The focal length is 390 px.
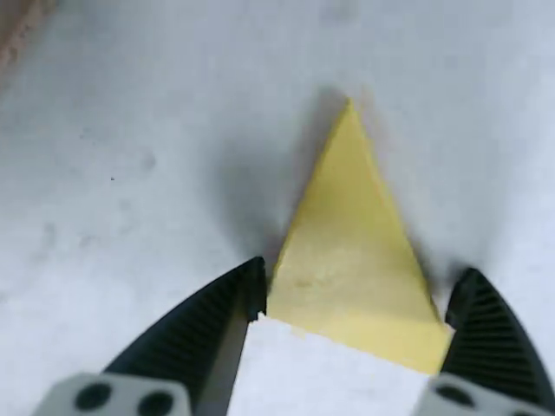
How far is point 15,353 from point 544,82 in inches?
9.22

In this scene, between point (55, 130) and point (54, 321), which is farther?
point (54, 321)

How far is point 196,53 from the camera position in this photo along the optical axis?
0.109 m

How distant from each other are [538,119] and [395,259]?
5.6 cm

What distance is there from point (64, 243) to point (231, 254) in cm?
6.4

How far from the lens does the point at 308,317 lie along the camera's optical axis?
14.1 cm

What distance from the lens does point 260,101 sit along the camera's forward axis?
114mm

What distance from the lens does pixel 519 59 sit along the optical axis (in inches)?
4.02

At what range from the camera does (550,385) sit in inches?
3.04

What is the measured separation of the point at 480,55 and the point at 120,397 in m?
0.115

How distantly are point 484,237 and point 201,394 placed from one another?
0.100 m

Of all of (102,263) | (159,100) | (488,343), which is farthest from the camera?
(102,263)

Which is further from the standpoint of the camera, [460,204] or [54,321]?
[54,321]

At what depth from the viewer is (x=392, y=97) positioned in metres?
0.111

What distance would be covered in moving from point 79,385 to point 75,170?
0.078 meters

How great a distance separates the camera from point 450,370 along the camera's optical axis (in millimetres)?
83

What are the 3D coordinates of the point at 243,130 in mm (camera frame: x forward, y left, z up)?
(119, 9, 22)

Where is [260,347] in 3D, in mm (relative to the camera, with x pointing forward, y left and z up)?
(163, 5, -60)

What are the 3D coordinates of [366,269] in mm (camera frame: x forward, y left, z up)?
(129, -31, -22)

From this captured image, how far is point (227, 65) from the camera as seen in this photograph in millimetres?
110

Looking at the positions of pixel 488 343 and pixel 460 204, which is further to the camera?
pixel 460 204

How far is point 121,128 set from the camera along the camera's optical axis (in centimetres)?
12.2

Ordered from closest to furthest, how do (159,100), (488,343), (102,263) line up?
(488,343) → (159,100) → (102,263)
